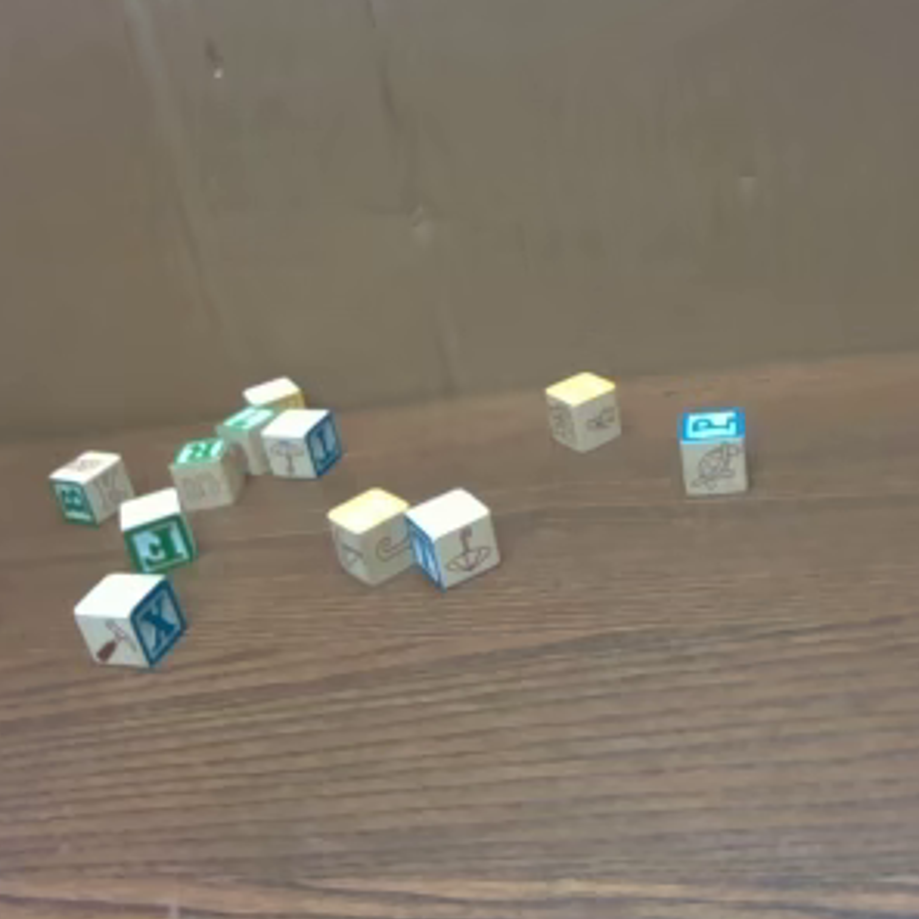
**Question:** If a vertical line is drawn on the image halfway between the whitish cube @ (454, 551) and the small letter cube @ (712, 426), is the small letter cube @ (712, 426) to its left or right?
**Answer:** Right.

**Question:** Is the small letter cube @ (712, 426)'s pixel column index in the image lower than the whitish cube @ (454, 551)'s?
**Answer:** No.

